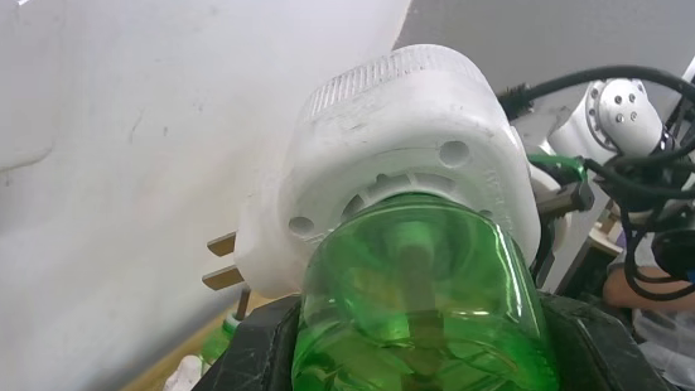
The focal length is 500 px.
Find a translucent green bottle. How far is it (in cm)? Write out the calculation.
Pixel: (423, 358)
Edge pixels: (296, 353), (538, 303)
Size in the image = sqrt((538 - 296)**2 + (353 - 303)**2) = 247 px
Actual size ~ 3.8 cm
Depth = focal length * actual size / size in the image = 500 * 3.8 / 247 = 7.7 cm
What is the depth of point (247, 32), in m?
0.339
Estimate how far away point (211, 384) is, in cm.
6.8
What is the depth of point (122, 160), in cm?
27.4
